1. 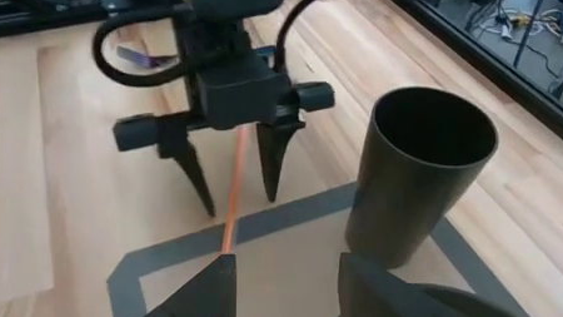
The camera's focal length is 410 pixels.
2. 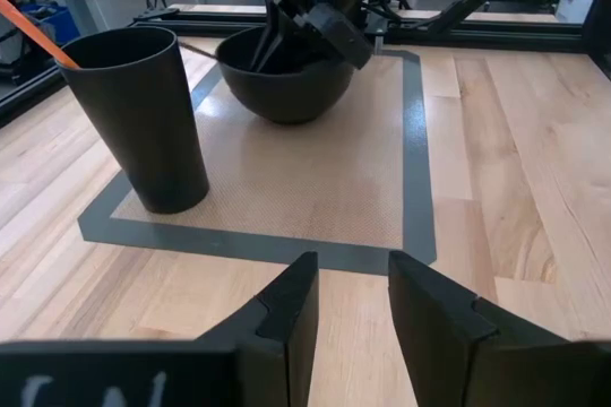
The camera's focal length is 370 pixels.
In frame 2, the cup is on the left.
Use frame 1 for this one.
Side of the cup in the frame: right.
